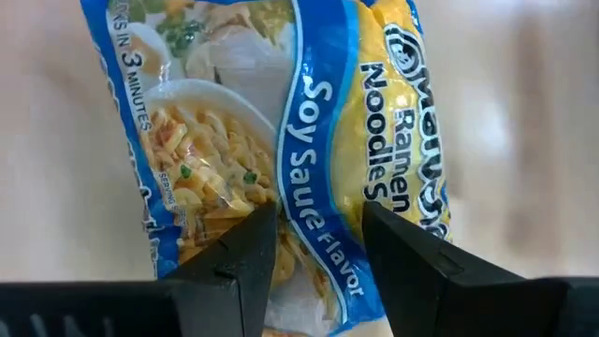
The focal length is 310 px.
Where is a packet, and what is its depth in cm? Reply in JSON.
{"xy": [271, 89], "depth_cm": 8.9}
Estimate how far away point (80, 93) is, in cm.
11.2
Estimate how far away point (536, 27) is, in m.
0.149
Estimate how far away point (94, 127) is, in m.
0.113
